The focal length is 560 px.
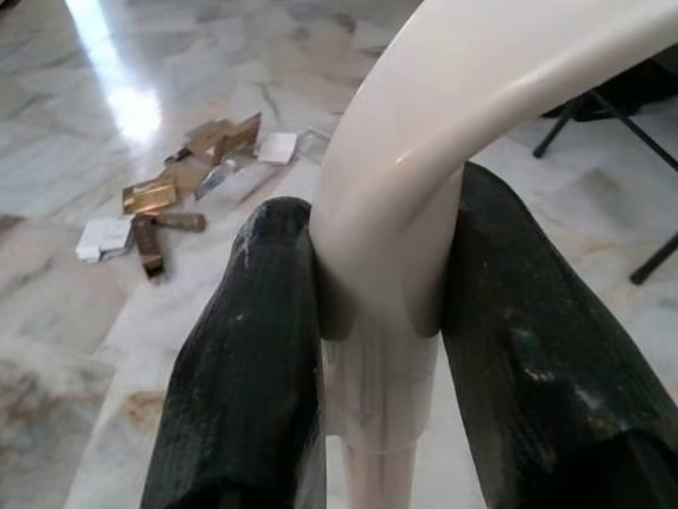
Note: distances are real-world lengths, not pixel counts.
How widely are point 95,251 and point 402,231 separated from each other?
4.217 ft

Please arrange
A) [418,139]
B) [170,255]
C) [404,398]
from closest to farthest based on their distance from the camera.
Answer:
[418,139]
[404,398]
[170,255]

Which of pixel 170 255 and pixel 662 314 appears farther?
pixel 170 255

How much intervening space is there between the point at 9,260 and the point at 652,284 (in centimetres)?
135.7

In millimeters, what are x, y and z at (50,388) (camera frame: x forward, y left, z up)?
(1013, 524, -244)

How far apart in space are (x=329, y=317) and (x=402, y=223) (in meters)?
0.023

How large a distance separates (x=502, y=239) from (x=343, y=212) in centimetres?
2.1

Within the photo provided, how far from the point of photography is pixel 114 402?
0.978 metres

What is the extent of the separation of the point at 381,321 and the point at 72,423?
102.9cm

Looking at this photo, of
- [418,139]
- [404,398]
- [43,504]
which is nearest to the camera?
[418,139]

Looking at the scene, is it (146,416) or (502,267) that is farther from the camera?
(146,416)

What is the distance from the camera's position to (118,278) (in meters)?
1.197

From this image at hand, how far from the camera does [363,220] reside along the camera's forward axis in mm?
67

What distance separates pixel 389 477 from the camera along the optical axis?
12.6 centimetres

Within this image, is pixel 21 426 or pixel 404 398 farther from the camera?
pixel 21 426

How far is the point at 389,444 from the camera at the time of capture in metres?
0.116

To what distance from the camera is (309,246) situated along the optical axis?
7.7 cm

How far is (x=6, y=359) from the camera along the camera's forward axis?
3.509 feet

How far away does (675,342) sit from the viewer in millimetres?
949

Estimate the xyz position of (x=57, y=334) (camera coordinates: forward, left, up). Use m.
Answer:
(1.101, 0.558, -0.158)

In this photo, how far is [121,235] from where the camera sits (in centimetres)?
125.7

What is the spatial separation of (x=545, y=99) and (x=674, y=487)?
45 mm

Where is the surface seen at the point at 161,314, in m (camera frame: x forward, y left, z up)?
(1.110, 0.351, -0.119)
